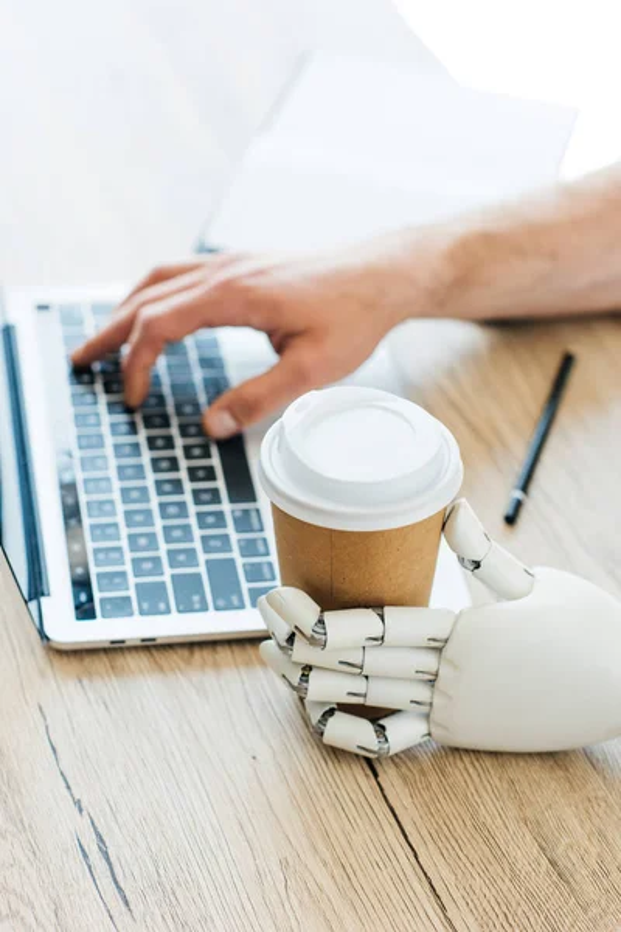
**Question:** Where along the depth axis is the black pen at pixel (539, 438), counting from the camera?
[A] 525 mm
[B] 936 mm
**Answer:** [B] 936 mm

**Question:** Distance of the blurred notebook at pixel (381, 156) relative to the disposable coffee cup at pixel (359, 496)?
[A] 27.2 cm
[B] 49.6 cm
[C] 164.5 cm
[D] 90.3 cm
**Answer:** [B] 49.6 cm

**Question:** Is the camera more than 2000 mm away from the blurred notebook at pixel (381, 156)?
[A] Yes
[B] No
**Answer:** [B] No

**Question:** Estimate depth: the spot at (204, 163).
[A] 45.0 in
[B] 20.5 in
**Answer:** [A] 45.0 in

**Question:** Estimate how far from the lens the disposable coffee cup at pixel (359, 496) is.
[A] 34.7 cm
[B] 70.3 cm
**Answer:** [B] 70.3 cm

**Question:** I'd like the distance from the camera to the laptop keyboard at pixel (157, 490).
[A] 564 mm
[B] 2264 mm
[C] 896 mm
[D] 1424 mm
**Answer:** [C] 896 mm

